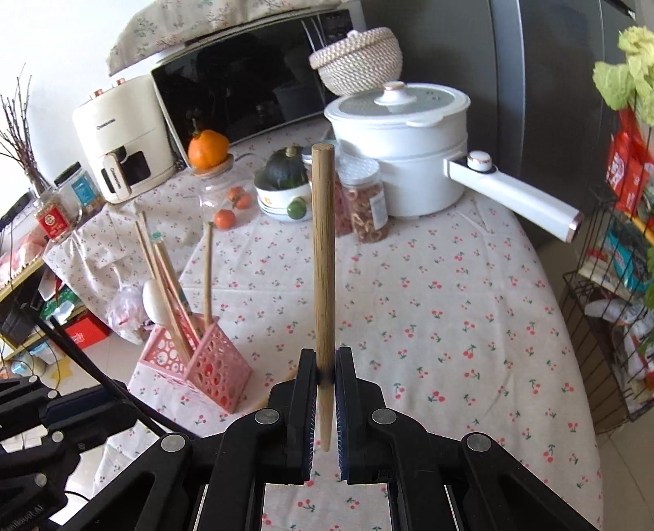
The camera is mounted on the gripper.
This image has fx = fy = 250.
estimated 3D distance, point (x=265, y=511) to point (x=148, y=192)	71.4 centimeters
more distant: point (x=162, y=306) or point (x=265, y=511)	Point (x=162, y=306)
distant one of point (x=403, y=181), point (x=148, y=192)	Point (x=148, y=192)
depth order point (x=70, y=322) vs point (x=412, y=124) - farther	Point (x=70, y=322)
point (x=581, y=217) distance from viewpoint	25.7 centimeters
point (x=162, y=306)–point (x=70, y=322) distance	90.9 centimeters
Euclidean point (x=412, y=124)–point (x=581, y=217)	24.1 centimeters
